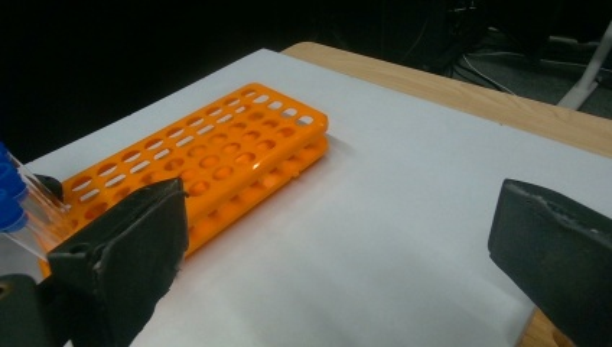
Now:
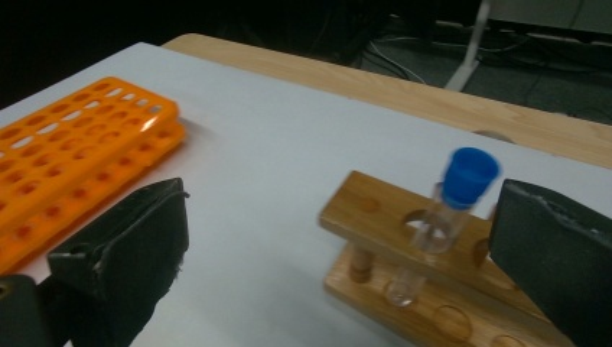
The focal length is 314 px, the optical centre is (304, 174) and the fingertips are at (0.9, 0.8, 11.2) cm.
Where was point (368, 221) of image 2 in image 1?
out of view
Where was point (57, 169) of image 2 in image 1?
[222, 173]
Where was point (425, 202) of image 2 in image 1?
out of view
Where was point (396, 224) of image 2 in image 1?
out of view
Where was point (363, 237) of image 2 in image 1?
out of view
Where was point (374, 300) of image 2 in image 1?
out of view
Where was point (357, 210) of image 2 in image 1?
out of view
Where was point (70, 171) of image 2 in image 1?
[234, 176]
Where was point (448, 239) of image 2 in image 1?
out of view
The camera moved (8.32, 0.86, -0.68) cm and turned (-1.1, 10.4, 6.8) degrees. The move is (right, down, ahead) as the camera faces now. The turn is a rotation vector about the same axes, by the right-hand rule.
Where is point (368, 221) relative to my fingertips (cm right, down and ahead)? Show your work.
Same point in image 1: out of view, so can't triangulate
Depth by eye ≈ 14.1 cm
Right of the camera = (x − centre x) × depth / focal length = (368 − 304) × 14.1 / 314 = 2.9 cm
Down from the camera = (y − centre y) × depth / focal length = (221 − 174) × 14.1 / 314 = 2.1 cm
Offset = (right, down, depth) − fingertips = (2.9, 2.1, 14.1) − (0.9, 0.8, 11.2) = (2.0, 1.3, 2.9) cm
Would the fingertips close on that exact spot? no
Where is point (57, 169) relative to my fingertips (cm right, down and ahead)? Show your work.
Same point in image 1: (222, 173)
Lens distortion: small
Without the rotation = (222, 173) rotated by (1.1, -10.4, -6.8) degrees = (158, 181)
Parallax in x = 158 − 57 = 101 px
Pixels from centre = 158 − 304 = -146 px
Depth = (focal length × move right − pixels from centre × move ahead) / parallax = (314 × 8.32 − (-146) × (-0.68)) / 101 = (2612.48 − 99.28) / 101 = 2513.2 / 101 = 24.9 cm
Right of the camera ≈ -19.9 cm
Down from the camera ≈ -0.3 cm
Offset = (right, down, depth) − fingertips = (-19.9, -0.3, 24.9) − (0.9, 0.8, 11.2) = (-20.8, -1.1, 13.7) cm
Would the fingertips close on that exact spot? no
